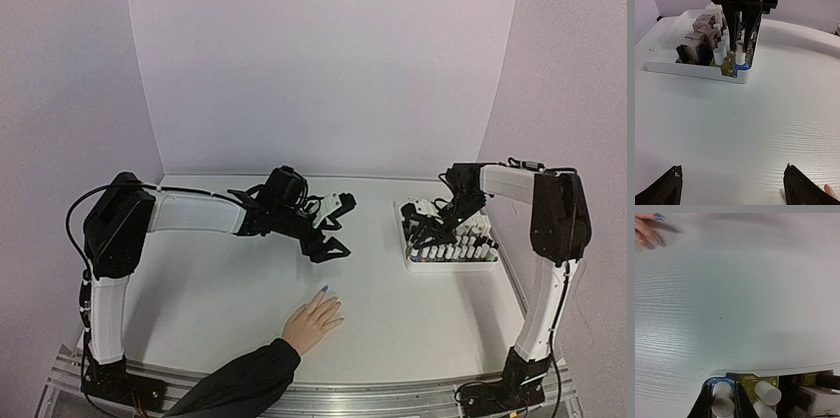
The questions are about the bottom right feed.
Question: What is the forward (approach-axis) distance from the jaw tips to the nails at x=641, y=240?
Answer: 0.162 meters.

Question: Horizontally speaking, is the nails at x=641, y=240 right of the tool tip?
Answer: No.

